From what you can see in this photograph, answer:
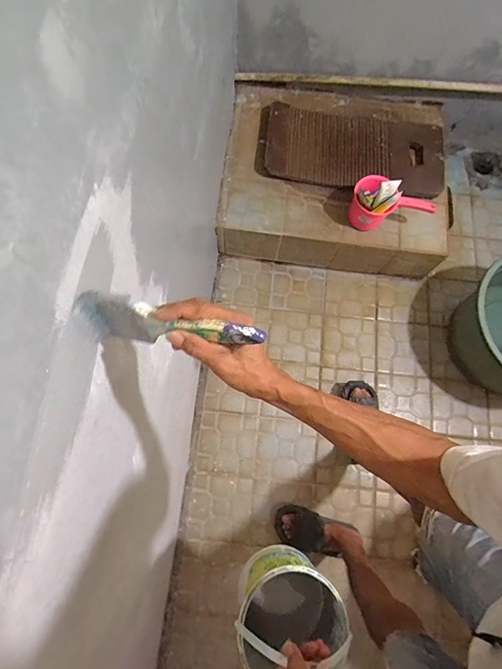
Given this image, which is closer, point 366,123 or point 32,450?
point 32,450

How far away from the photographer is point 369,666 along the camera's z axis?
3.545 feet

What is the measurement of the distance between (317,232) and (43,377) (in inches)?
43.22

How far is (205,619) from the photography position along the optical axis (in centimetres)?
113.5

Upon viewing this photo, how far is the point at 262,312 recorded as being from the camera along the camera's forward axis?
1.399m

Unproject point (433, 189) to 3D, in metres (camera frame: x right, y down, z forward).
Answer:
(0.671, -0.532, 1.368)

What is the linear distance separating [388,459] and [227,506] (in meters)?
0.945

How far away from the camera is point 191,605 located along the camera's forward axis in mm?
1142

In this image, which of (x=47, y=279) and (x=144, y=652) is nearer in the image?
(x=47, y=279)

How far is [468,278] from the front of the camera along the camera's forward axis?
1433 millimetres

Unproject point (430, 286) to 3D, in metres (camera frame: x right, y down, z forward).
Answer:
(0.698, -0.189, 1.452)

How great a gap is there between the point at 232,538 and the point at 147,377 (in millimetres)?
785

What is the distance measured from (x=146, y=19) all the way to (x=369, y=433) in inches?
23.29

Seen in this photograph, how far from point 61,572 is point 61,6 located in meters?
0.543

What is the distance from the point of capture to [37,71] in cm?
28.3

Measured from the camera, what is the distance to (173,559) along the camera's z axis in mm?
1165

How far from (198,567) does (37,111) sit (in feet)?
4.136

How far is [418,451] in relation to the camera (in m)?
0.393

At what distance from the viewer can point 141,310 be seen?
376 millimetres

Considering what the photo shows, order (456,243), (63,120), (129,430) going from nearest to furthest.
(63,120)
(129,430)
(456,243)

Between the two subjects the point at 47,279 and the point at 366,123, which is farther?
the point at 366,123

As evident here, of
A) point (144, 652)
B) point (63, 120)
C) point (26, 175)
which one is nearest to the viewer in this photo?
point (26, 175)

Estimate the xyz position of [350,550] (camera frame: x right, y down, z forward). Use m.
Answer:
(0.285, 0.618, 1.064)
